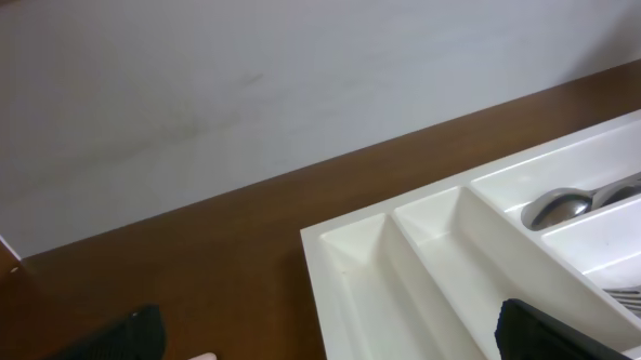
Question: Which side of the fingers is the spoon at [564, 203] on, and how far over (centimetres)?
Answer: 22.7 cm to the right

Question: Would the hand remain short of the spoon at [564, 203] following a 13 cm forward move along its axis? (yes/no)
Answer: Yes

Question: What's the range from the camera to the tray at [420, 261] (centimetres)?
Answer: Approximately 29.9 cm

